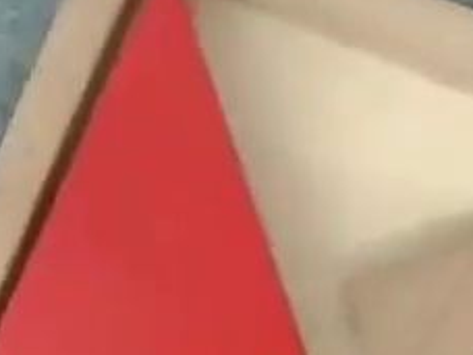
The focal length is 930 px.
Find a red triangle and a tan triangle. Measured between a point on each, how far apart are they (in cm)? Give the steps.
Red triangle: pixel (148, 308), depth ≈ 15.5 cm
Tan triangle: pixel (430, 304), depth ≈ 15.1 cm
Gap in the image plane ≈ 4.6 cm
Depth gap = 15.5 - 15.1 = 0.4 cm
Distance = √(gap in the image plane² + depth gap²) = √(4.6² + 0.4²) = 4.6 cm
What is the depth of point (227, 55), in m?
0.158
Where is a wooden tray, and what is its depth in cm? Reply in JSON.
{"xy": [388, 106], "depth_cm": 15.3}
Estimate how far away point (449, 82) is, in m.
0.149
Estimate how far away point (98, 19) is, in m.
0.156
